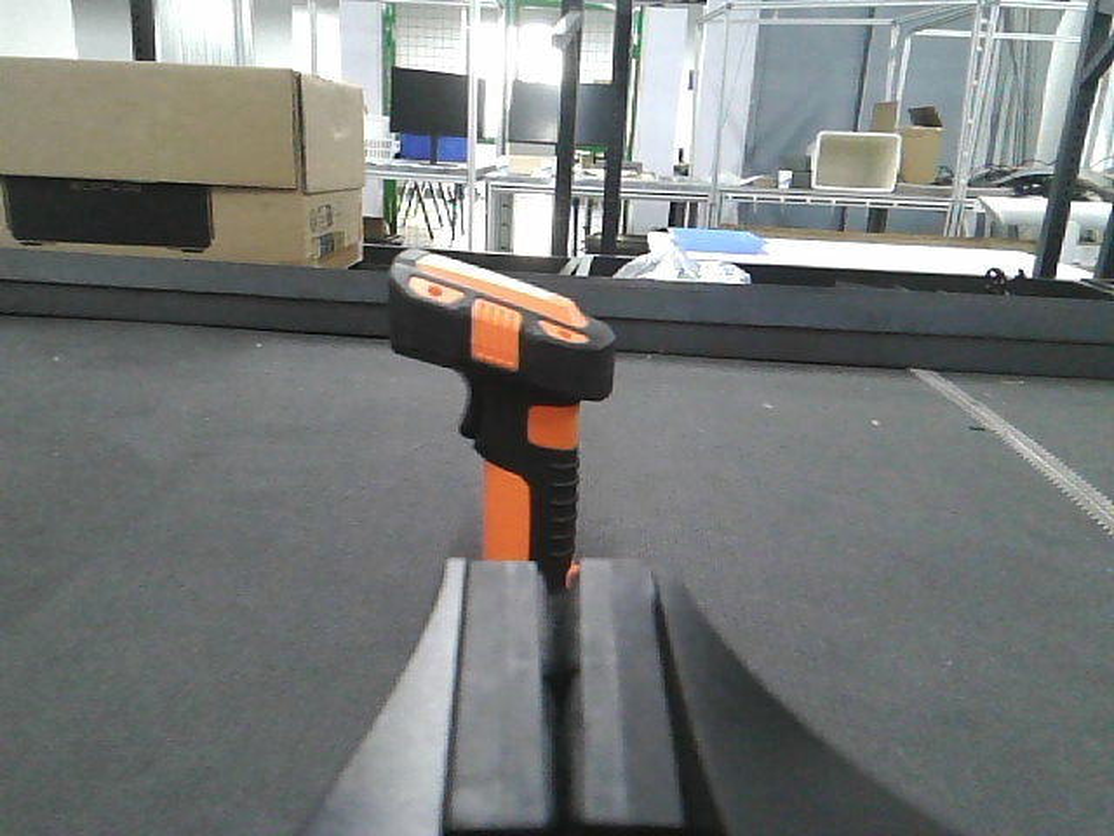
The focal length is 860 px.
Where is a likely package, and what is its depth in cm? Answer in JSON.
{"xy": [129, 157], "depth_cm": 101.1}
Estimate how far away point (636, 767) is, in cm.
8.0
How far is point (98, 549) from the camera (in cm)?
51.0
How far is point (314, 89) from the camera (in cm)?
101.8
